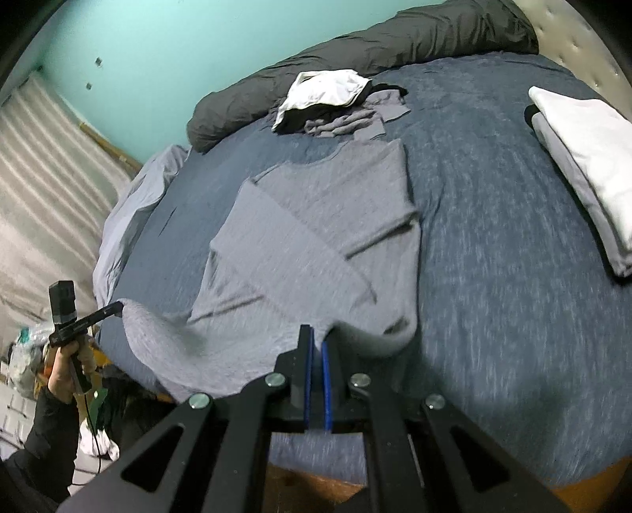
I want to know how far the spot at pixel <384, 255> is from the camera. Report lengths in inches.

about 12.8 inches

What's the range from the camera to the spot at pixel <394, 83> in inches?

about 23.2 inches

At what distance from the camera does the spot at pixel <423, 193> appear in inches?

about 13.8 inches

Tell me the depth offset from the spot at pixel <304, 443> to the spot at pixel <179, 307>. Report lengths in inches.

about 11.2 inches

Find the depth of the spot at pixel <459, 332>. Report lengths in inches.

about 8.8 inches

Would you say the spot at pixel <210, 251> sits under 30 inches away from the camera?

yes

